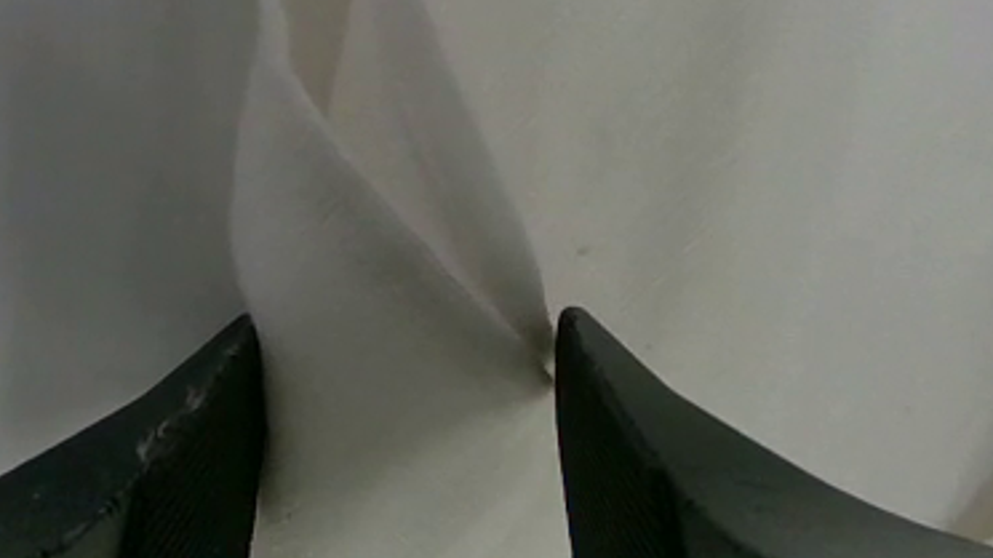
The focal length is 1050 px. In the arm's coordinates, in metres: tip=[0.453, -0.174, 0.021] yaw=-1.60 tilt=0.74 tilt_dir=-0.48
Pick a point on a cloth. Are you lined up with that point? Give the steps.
Cloth: pixel (799, 6)
Going straight down, the gripper lands at: (389, 318)
Error right in the image: about 0.073 m
Error up in the image: about 0.043 m
Image right, in the arm's axes = (cos(yaw), sin(yaw)) = (cos(-1.60), sin(-1.60)) = (-0.029, -1.000)
Image up, in the arm's axes = (-sin(yaw), cos(yaw)) = (1.000, -0.029)
Move = error right * image right + error up * image up = 0.073 * (-0.029, -1.000) + 0.043 * (1.000, -0.029) = (0.041, -0.074) m
Target = tip + move = (0.453, -0.174) + (0.041, -0.074) = (0.494, -0.248) m
Distance to move = sqrt(0.041^2 + (-0.074)^2) = 0.085 m
Lined up (within 0.02 m)? 0.085 >= 0.02, so no
